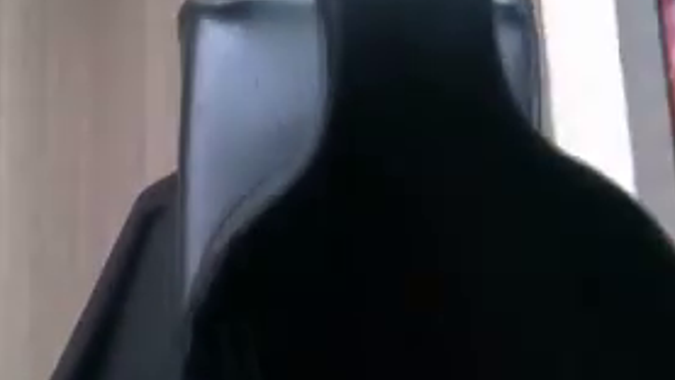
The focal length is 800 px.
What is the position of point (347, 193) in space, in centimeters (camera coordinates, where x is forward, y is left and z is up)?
(5.5, -0.1, 0.0)

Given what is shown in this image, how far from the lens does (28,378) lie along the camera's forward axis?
36.4 cm

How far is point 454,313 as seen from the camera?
0.06 m

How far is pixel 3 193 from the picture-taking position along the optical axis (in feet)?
1.20

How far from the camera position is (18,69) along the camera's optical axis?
0.39 meters

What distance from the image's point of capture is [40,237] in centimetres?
38.5

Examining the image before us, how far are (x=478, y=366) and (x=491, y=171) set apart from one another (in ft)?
0.04

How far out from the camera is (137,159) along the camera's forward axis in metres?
0.46

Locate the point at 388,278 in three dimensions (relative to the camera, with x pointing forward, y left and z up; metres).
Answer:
(0.055, -0.003, -0.006)

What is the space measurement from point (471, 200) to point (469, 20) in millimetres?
13

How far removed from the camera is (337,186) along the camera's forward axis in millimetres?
55

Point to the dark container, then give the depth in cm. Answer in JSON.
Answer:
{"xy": [444, 364], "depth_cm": 5.5}

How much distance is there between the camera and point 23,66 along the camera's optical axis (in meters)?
0.39
